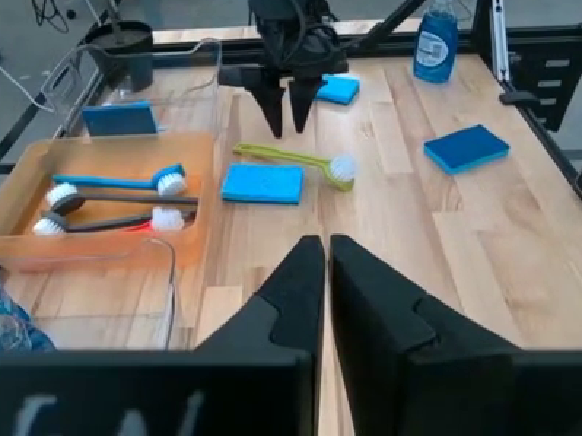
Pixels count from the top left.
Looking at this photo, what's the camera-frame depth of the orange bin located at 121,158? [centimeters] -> 67.5
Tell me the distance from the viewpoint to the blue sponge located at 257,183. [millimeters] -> 634
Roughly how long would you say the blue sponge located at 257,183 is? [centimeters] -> 10.2
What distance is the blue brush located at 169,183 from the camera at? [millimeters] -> 616
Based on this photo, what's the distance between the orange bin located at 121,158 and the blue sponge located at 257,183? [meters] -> 0.204
